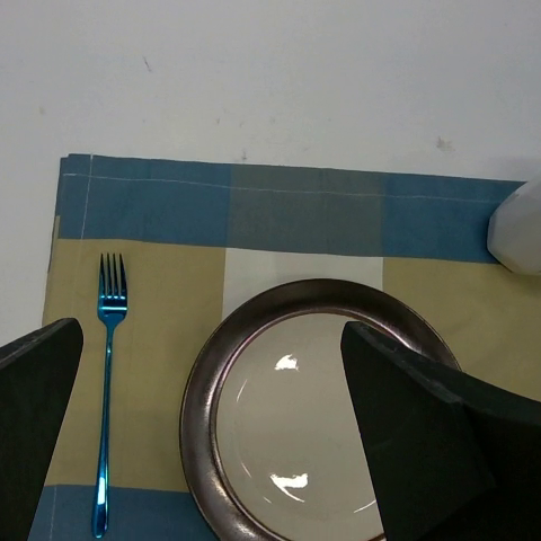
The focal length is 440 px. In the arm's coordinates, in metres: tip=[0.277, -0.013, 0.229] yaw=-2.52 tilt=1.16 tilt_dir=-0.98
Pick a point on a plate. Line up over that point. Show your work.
Plate: pixel (275, 467)
Going straight down, the gripper lands at: (202, 367)
Error right in the image ~ 0.056 m
Error up in the image ~ -0.072 m
Image right, in the arm's axes = (cos(yaw), sin(yaw)) = (cos(-2.52), sin(-2.52)) = (-0.813, -0.582)
Image up, in the arm's axes = (-sin(yaw), cos(yaw)) = (0.582, -0.813)
Move = error right * image right + error up * image up = 0.056 * (-0.813, -0.582) + (-0.072) * (0.582, -0.813) = (-0.087, 0.026) m
Target = tip + move = (0.277, -0.013) + (-0.087, 0.026) = (0.190, 0.013) m
Length of the move = sqrt((-0.087)**2 + 0.026**2) = 0.091 m
Lined up before moving (within 0.02 m)? 0.091 >= 0.02, so no
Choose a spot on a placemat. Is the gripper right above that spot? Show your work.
Placemat: pixel (207, 236)
Going straight down, the gripper lands at: (202, 367)
Error right in the image ~ 0.002 m
Error up in the image ~ 0.113 m
Image right, in the arm's axes = (cos(yaw), sin(yaw)) = (cos(-2.52), sin(-2.52)) = (-0.813, -0.582)
Image up, in the arm's axes = (-sin(yaw), cos(yaw)) = (0.582, -0.813)
Move = error right * image right + error up * image up = 0.002 * (-0.813, -0.582) + 0.113 * (0.582, -0.813) = (0.064, -0.093) m
Target = tip + move = (0.277, -0.013) + (0.064, -0.093) = (0.341, -0.106) m
Length of the move = sqrt(0.064**2 + (-0.093)**2) = 0.113 m
Lined up (within 0.02 m)? 0.113 >= 0.02, so no
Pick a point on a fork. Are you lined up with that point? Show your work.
Fork: pixel (113, 284)
Going straight down, the gripper lands at: (202, 367)
Error right in the image ~ -0.075 m
Error up in the image ~ 0.067 m
Image right, in the arm's axes = (cos(yaw), sin(yaw)) = (cos(-2.52), sin(-2.52)) = (-0.813, -0.582)
Image up, in the arm's axes = (-sin(yaw), cos(yaw)) = (0.582, -0.813)
Move = error right * image right + error up * image up = -0.075 * (-0.813, -0.582) + 0.067 * (0.582, -0.813) = (0.100, -0.011) m
Target = tip + move = (0.277, -0.013) + (0.100, -0.011) = (0.377, -0.024) m
Length of the move = sqrt(0.100**2 + (-0.011)**2) = 0.101 m
Lined up (within 0.02 m)? 0.101 >= 0.02, so no
